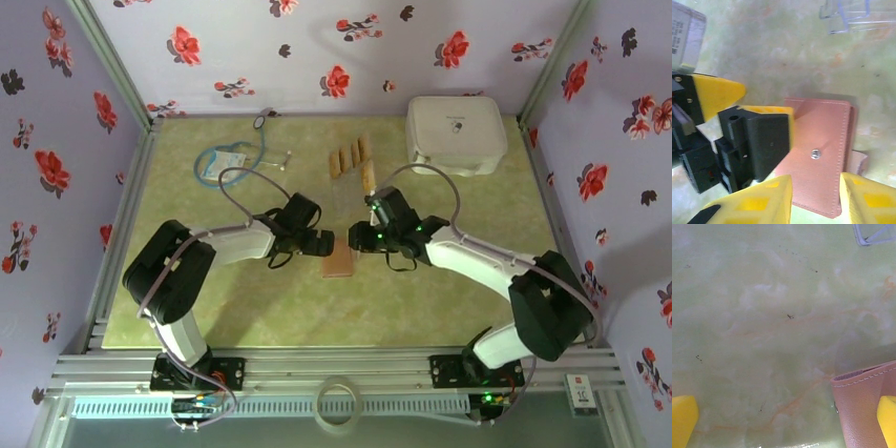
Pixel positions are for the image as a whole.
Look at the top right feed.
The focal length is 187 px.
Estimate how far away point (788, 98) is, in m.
0.208
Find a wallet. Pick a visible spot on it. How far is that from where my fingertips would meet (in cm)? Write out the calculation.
Where the fingertips would meet: at (815, 182), depth: about 9.3 cm
Wallet: at (823, 138), depth: about 17.9 cm
Forward = object depth - fingertip depth = 17.9 - 9.3 = 8.6 cm
Right of the fingertips: about 0.9 cm
Down from the fingertips: about -0.9 cm
Total distance = sqrt(forward^2 + right^2 + down^2) = sqrt(8.6^2 + 0.9^2 + (-0.9)^2) = 8.7 cm
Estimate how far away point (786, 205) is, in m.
0.079
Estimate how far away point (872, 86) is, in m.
0.170
